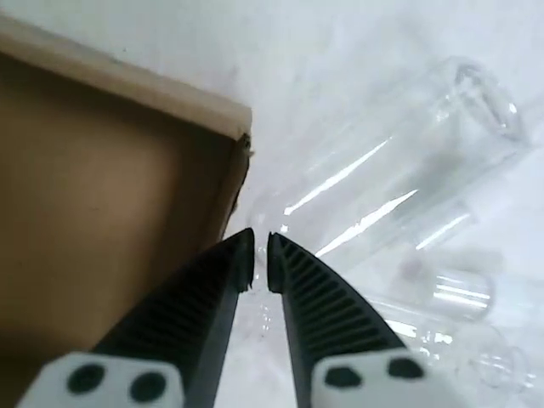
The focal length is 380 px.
- What's the range from the camera to pixel (420, 177)?
(a) 1 inch
(b) 3 inches
(c) 2 inches
(d) 6 inches
- d
- quick check: pixel (412, 385) or pixel (402, 218) closer to cam?
(a) pixel (412, 385)
(b) pixel (402, 218)
- a
- Is the separation between pixel (428, 274) and the camera under 3 inches?
(a) No
(b) Yes
- a
- What's the camera depth reading for pixel (53, 26)?
(a) 27 inches
(b) 12 inches
(c) 3 inches
(d) 6 inches
- d
- Depth-wise, which is further back, pixel (433, 71) or pixel (508, 328)?
(a) pixel (433, 71)
(b) pixel (508, 328)
- b
- How far off is pixel (412, 385) from pixel (53, 26)?
(a) 4 inches
(b) 7 inches
(c) 11 inches
- b
